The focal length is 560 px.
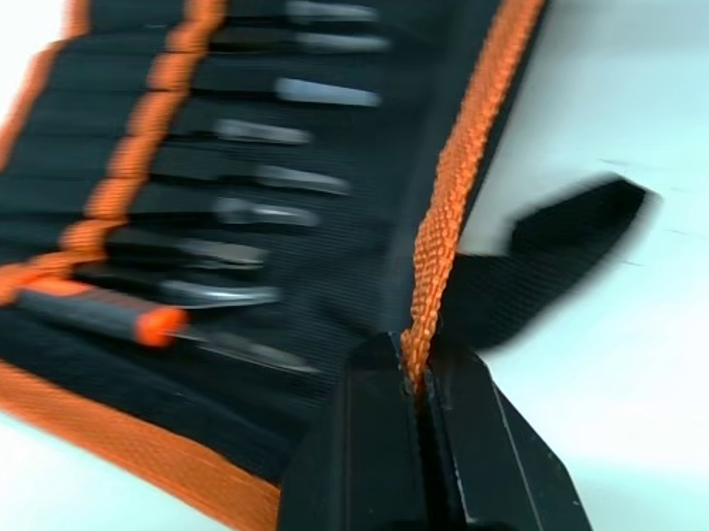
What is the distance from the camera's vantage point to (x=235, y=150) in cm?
15.7

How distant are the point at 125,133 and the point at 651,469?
0.539 feet

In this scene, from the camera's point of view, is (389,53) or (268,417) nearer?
(268,417)

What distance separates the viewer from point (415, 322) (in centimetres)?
9.2

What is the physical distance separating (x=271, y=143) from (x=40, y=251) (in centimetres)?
7.2

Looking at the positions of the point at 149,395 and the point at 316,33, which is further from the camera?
the point at 316,33

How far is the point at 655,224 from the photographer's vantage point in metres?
0.11

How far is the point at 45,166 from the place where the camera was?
7.01 inches

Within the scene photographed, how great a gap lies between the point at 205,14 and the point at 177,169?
0.06 m

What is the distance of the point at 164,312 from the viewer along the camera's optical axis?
0.420ft

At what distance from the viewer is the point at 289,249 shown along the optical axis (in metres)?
0.14

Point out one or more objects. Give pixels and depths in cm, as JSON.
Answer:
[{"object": "small black strap", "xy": [538, 258], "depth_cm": 11.1}]

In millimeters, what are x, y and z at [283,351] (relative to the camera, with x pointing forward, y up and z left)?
(119, -18, 15)

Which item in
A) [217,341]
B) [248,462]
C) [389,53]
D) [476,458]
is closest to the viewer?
[476,458]

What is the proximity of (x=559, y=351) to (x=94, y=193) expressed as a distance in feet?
0.44

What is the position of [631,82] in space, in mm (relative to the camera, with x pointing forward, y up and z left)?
(125, 41, -62)

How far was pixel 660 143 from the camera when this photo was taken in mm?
118

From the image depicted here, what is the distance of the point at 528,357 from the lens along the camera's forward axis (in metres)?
0.11
